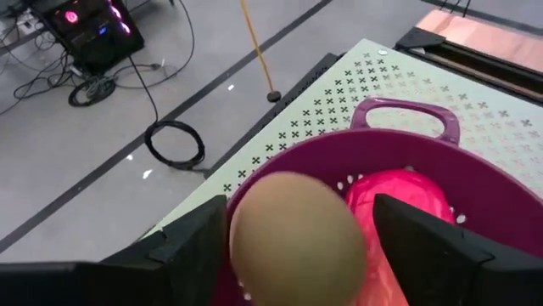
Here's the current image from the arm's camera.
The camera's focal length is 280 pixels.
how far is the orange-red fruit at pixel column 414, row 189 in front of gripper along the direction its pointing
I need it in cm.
1.7 cm.

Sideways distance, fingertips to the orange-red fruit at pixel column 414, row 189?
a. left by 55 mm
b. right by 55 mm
b.

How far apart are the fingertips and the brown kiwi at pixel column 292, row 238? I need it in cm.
1.6 cm.

